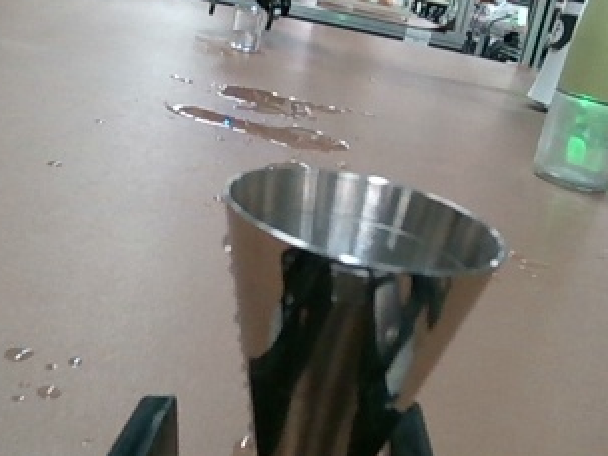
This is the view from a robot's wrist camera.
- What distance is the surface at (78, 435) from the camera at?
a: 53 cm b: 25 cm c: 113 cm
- b
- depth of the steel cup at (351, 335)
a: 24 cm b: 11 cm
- b
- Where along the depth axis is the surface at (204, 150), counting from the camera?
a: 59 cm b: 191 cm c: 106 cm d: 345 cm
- a
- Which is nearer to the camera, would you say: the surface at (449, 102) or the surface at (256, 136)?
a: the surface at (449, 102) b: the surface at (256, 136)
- b
